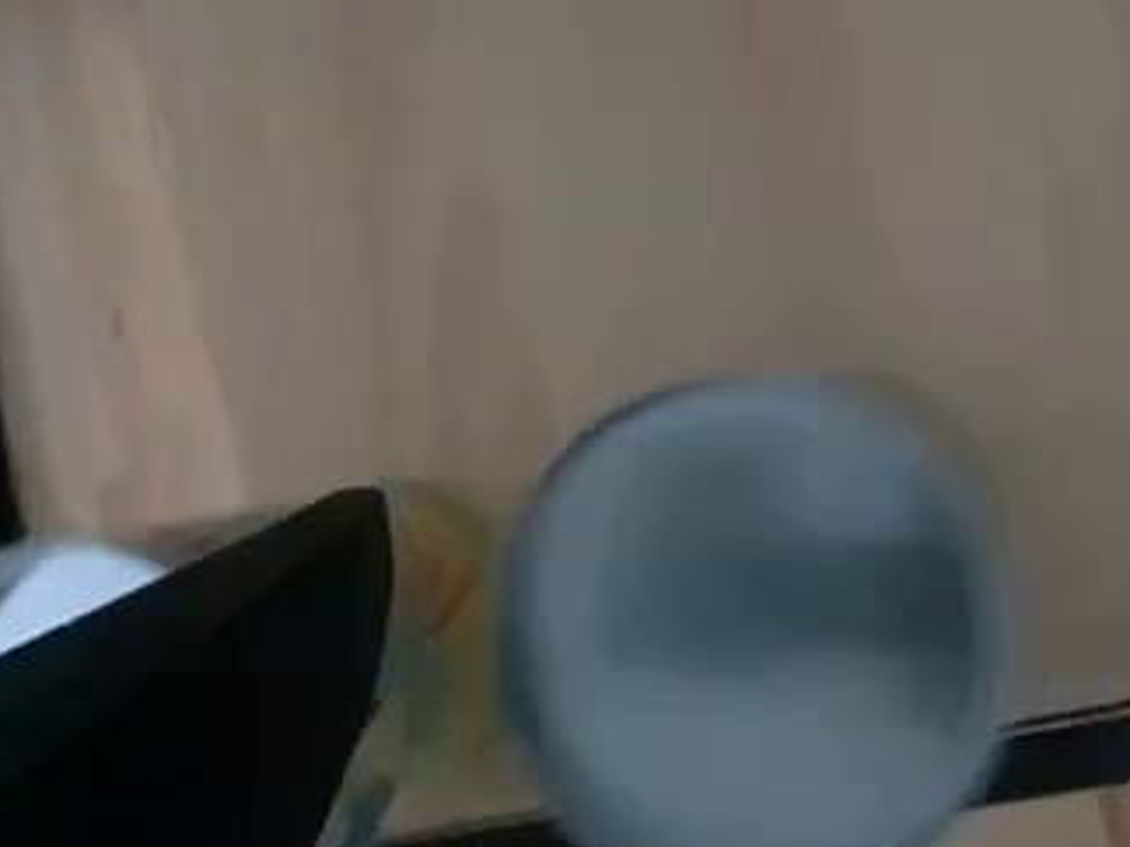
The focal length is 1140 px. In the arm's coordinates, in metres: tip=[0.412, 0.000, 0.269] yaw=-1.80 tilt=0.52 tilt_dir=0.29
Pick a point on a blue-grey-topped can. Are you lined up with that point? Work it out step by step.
Blue-grey-topped can: at (757, 635)
Where the gripper would land: (869, 539)
Offset right in the image ≈ -0.015 m
Offset up in the image ≈ -0.013 m
Image right, in the arm's axes = (cos(yaw), sin(yaw)) = (cos(-1.80), sin(-1.80)) = (-0.227, -0.974)
Image up, in the arm's axes = (-sin(yaw), cos(yaw)) = (0.974, -0.227)
Move = offset right · image right + offset up · image up = -0.015 · (-0.227, -0.974) + (-0.013) · (0.974, -0.227) = (-0.009, 0.018) m
Goal = tip + move = (0.412, 0.000) + (-0.009, 0.018) = (0.403, 0.018) m
Length of the move = √((-0.009)² + 0.018²) = 0.02012 m
Lined up (within 0.02 m)? 0.02012 ≥ 0.02, so no
